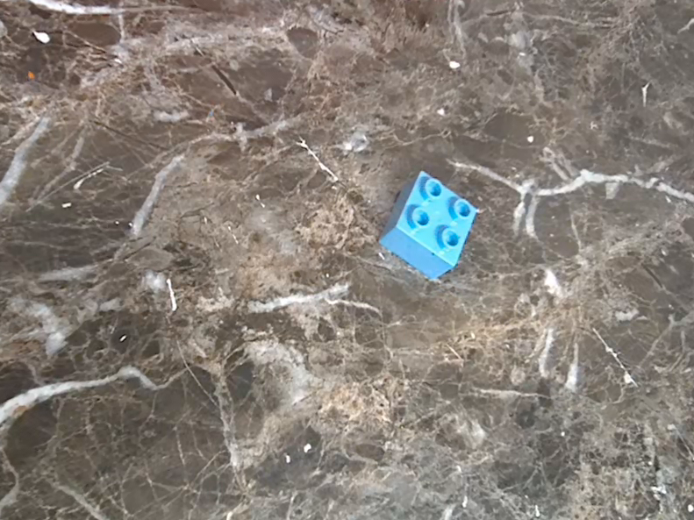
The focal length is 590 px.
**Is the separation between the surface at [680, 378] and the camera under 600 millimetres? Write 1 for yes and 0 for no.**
1

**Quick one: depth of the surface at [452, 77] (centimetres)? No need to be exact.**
About 33 centimetres

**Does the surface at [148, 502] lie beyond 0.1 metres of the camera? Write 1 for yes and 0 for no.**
1

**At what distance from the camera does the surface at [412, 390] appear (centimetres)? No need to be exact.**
About 26 centimetres

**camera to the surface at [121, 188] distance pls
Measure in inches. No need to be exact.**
About 9 inches

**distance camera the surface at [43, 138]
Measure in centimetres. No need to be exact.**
About 23 centimetres

